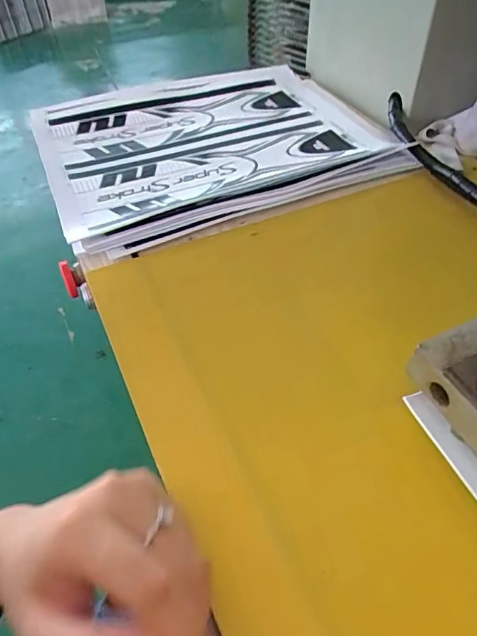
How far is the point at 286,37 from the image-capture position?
208.8cm

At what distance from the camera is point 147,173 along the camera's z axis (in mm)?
475

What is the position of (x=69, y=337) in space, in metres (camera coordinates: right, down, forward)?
(-0.492, 0.057, 1.421)

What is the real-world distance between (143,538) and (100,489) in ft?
0.10

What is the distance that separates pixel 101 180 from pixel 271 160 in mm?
164

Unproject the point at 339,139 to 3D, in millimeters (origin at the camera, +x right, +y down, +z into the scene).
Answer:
(106, -188, 517)

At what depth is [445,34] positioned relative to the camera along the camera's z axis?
1.588 feet

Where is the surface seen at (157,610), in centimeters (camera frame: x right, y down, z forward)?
(-2.8, 10.0, 16.8)

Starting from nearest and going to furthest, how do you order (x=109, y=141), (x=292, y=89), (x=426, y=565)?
(x=426, y=565) → (x=109, y=141) → (x=292, y=89)

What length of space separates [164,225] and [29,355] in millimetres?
1129

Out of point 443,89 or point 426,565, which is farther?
point 443,89

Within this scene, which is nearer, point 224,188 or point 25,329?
point 224,188

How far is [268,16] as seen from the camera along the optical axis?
6.391ft

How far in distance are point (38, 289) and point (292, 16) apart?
1.51 meters

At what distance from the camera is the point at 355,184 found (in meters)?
0.47

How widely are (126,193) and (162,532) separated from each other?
0.33 m

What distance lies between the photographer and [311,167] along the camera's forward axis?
458 millimetres

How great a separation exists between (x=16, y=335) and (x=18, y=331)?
0.02 meters

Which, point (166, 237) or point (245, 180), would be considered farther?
point (245, 180)

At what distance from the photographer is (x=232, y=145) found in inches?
19.51

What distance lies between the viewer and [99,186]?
1.470 ft

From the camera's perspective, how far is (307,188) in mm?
448

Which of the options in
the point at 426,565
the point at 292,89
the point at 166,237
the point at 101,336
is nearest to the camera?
the point at 426,565
